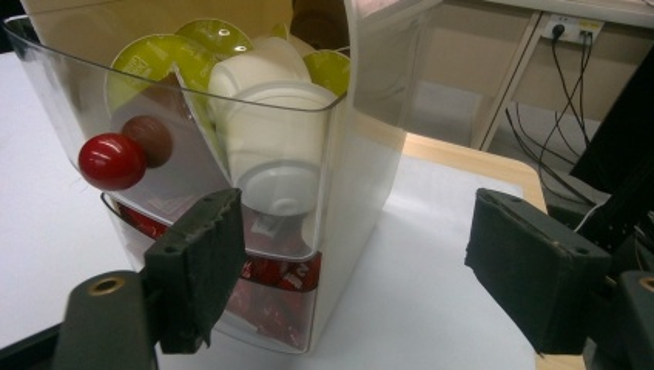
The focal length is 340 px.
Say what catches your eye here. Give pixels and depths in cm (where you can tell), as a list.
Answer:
- red knob (111, 161): 9.3 cm
- clear drawer (195, 156)

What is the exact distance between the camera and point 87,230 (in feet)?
0.82

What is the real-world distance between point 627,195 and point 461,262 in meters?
1.21

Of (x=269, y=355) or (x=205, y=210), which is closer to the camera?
(x=205, y=210)

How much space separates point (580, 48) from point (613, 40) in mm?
85

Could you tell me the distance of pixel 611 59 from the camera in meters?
1.14

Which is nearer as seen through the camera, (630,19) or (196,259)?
(196,259)

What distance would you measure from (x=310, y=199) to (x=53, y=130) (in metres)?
0.37

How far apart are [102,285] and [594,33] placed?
4.947 ft

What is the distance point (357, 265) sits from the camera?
0.25m

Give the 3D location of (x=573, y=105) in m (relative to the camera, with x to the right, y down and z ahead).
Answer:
(0.938, -0.302, 1.266)

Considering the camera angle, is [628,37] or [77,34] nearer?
[77,34]

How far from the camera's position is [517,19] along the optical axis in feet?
3.93

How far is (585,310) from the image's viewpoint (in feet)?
0.22

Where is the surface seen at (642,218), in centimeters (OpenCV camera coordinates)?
(105.8, 11.2, 111.6)

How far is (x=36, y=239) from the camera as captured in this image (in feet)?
0.79

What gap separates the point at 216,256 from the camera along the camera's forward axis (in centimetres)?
7.6

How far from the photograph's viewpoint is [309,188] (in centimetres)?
9.9
